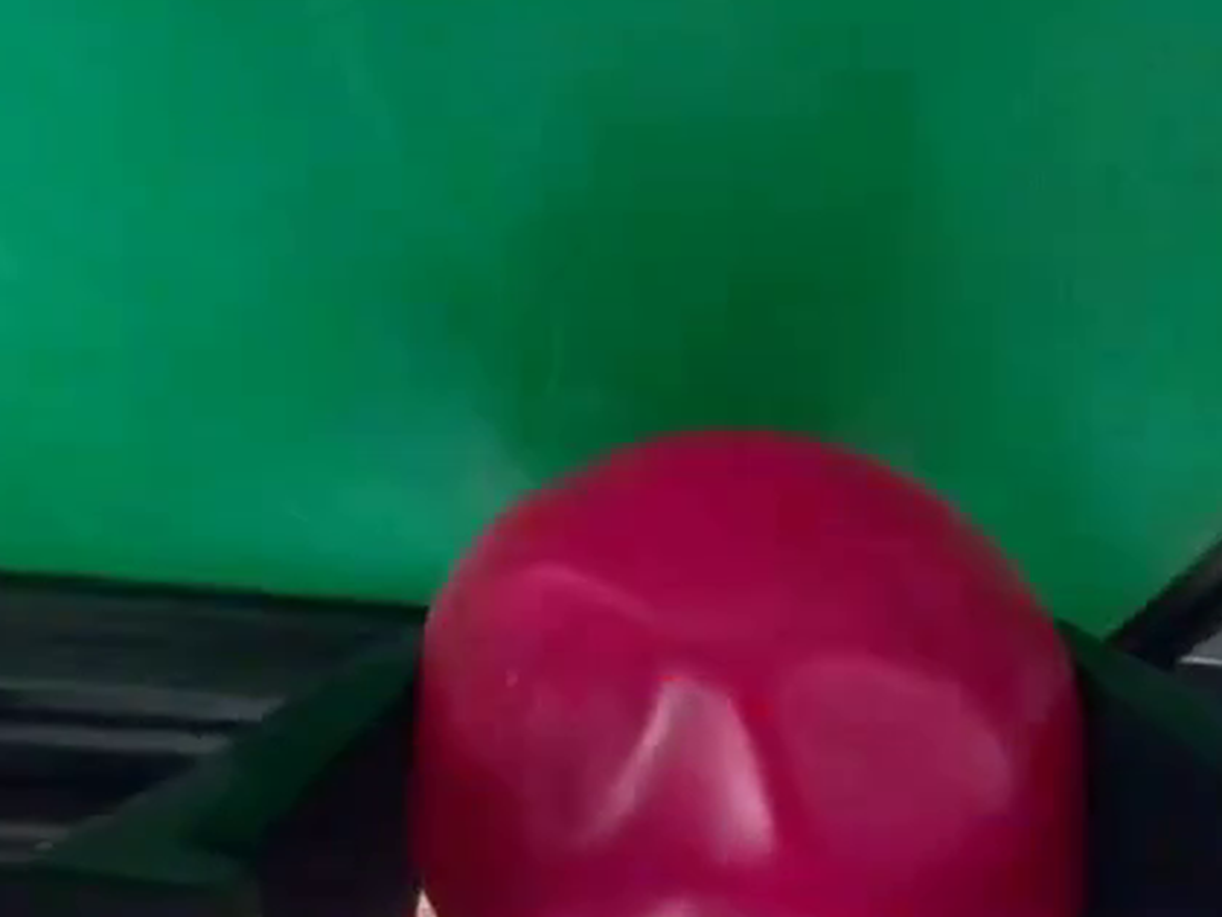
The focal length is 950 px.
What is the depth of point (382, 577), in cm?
15.8
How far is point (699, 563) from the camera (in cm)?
7.9
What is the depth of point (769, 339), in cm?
11.7
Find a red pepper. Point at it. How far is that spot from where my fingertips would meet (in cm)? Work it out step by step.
Where the fingertips would meet: pixel (727, 674), depth ~ 11.0 cm
Red pepper: pixel (746, 764), depth ~ 7.3 cm
Forward = object depth - fingertip depth = 7.3 - 11.0 = -3.7 cm
Right of the fingertips ~ -0.2 cm
Down from the fingertips ~ 0.1 cm
Total distance = sqrt(forward**2 + right**2 + down**2) = sqrt((-3.7)**2 + (-0.2)**2 + 0.1**2) = 3.7 cm
